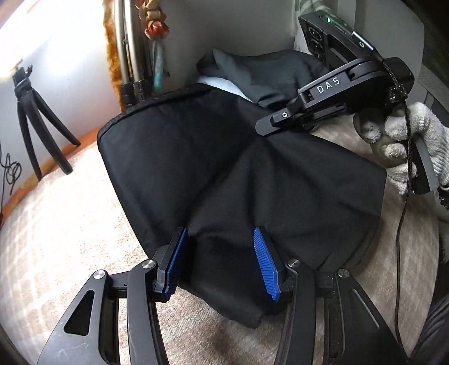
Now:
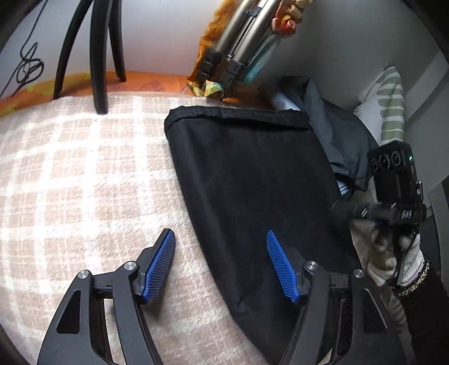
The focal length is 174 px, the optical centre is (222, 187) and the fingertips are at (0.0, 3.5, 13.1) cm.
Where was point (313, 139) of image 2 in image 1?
[220, 94]
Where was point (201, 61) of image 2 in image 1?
[121, 97]
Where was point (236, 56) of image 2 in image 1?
[135, 77]
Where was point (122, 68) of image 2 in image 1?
[73, 138]
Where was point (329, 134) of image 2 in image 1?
[247, 79]
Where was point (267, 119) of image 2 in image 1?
[164, 98]
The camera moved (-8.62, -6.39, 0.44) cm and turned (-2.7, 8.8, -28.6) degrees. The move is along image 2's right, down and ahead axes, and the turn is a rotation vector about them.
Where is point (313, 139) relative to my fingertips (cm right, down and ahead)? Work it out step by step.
Match in image 1: (220, 94)
Lens distortion: too large to triangulate
Estimated depth ≈ 21.1 cm
Right of the camera ≈ 12.7 cm
Down from the camera ≈ -6.7 cm
From the fingertips = (right, down, depth) - fingertips = (12.7, -6.7, 21.1) - (0.0, 3.5, 13.1) = (12.7, -10.2, 8.0) cm
If I closed now, would that point be between the fingertips? no
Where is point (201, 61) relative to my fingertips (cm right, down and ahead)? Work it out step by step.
Match in image 1: (121, 97)
Lens distortion: too large to triangulate
Estimated depth ≈ 22.3 cm
Right of the camera ≈ -3.3 cm
Down from the camera ≈ -20.3 cm
From the fingertips = (right, down, depth) - fingertips = (-3.3, -20.3, 22.3) - (0.0, 3.5, 13.1) = (-3.3, -23.8, 9.2) cm
If I closed now, would that point be between the fingertips? no
